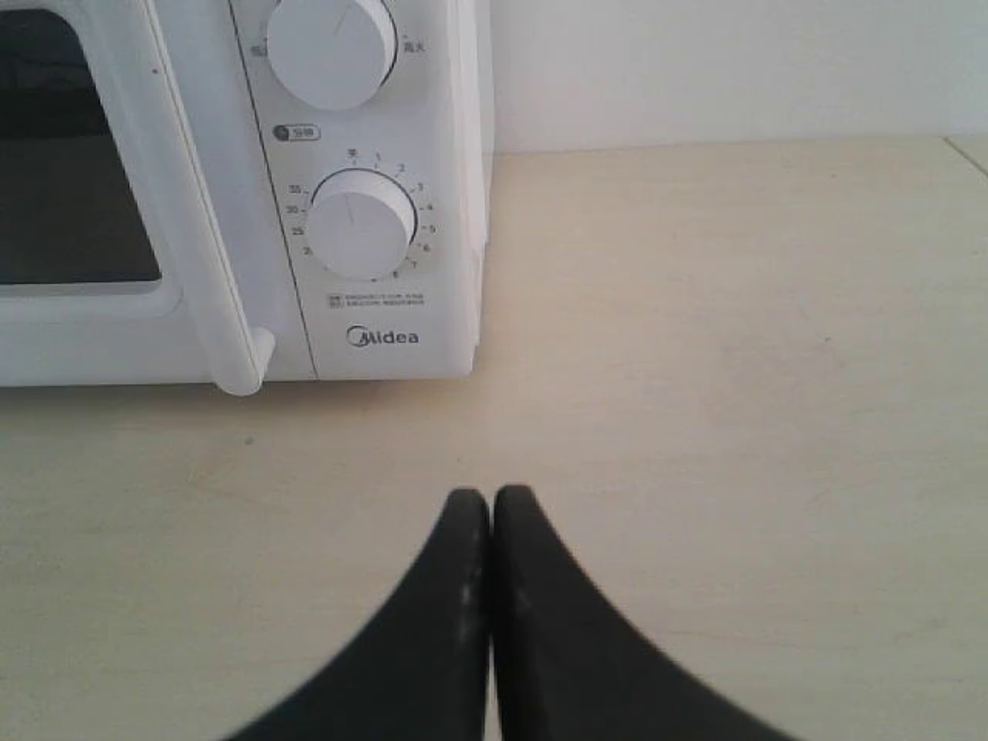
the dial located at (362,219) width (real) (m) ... 0.05
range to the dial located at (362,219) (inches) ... 13
